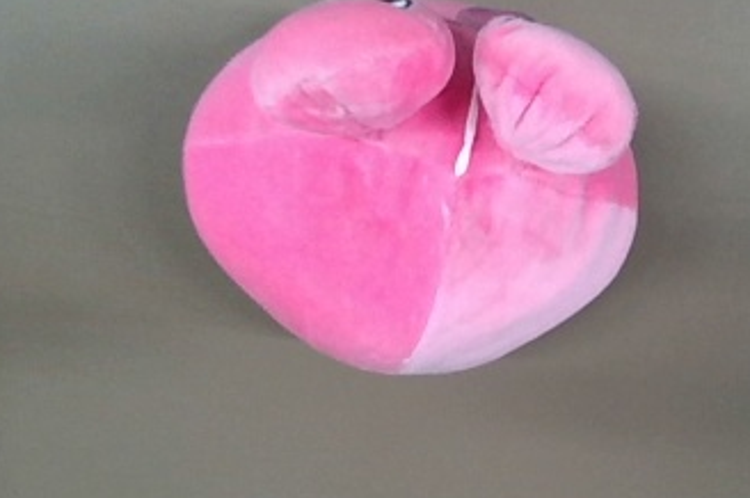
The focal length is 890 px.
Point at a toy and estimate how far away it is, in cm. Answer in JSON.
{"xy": [412, 177], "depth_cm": 28.8}
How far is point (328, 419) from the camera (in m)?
0.469
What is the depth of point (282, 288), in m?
0.332
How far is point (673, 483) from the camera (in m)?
0.492
